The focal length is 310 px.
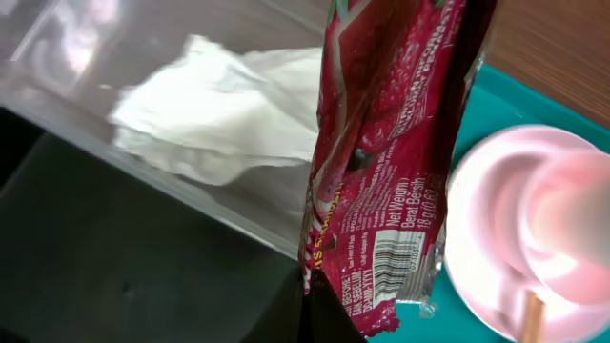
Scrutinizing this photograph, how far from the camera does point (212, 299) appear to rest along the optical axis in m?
0.25

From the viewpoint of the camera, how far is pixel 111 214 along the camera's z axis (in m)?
0.25

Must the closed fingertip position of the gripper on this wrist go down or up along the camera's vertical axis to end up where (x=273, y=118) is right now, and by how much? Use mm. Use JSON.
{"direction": "up", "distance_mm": 72}

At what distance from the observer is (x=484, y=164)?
27.4 centimetres

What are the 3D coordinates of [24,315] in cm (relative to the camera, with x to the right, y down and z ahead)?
(-21.5, 11.0, 23.5)

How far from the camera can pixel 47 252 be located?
0.24 m

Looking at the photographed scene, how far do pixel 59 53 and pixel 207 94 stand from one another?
15.2 centimetres

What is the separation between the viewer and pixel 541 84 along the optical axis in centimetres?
30.6

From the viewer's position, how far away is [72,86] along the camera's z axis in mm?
252

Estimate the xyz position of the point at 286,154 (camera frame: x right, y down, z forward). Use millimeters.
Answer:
(-14, -13, 224)

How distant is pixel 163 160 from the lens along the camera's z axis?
193 millimetres

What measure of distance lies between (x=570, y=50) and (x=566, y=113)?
8.1cm

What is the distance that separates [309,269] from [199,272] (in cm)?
19.4

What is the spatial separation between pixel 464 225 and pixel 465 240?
0.01 m

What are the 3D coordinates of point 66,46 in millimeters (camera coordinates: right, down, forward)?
(-199, -105, 255)

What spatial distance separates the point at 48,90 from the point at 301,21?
0.718 feet

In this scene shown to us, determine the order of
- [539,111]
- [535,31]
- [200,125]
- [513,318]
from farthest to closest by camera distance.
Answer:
[535,31]
[539,111]
[513,318]
[200,125]

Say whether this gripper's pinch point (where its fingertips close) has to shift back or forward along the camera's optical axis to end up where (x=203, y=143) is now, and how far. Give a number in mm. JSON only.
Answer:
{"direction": "forward", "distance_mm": 107}

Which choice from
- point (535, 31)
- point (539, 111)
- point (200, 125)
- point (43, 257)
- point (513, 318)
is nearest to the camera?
point (200, 125)

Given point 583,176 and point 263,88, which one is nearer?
point 263,88

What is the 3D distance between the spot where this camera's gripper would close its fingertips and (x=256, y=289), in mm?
176

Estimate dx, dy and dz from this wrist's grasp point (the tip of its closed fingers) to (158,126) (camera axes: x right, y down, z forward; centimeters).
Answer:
(-9.1, -6.3, 9.8)

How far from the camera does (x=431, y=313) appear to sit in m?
0.27

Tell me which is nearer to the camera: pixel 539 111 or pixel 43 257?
pixel 43 257

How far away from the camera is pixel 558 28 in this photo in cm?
31.5

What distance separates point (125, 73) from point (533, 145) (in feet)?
1.20

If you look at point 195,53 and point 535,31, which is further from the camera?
point 535,31
